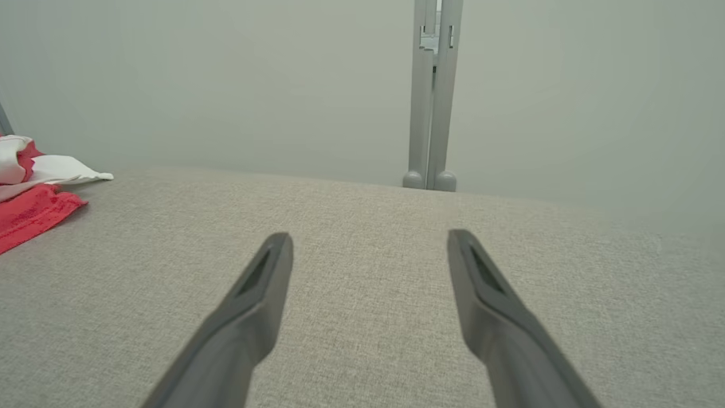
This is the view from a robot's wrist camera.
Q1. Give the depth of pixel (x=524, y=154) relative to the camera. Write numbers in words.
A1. Seventy-two centimetres

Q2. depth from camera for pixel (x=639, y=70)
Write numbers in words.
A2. Sixty-two centimetres

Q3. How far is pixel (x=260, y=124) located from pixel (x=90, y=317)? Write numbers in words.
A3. Fifty-seven centimetres

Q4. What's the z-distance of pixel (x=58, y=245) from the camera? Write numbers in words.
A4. Thirty-four centimetres

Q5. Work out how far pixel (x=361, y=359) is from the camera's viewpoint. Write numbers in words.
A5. Twenty-three centimetres

